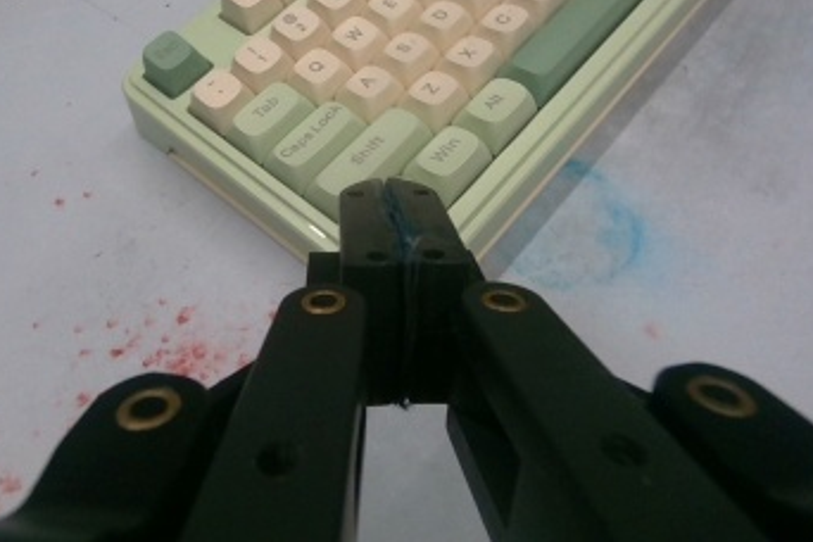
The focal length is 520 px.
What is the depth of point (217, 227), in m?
0.188
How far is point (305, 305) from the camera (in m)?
0.079
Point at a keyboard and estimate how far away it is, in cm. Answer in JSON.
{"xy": [438, 79], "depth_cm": 16.4}
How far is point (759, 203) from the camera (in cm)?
15.8
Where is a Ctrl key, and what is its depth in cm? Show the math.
Pixel: (177, 65)
Endpoints: (152, 83), (189, 46)
Span in the image = sqrt((189 - 152)^2 + (83 - 46)^2) = 52 px
Real span: about 1.8 cm
Depth = focal length * real span / span in the image = 520 * 1.8 / 52 = 18.0 cm
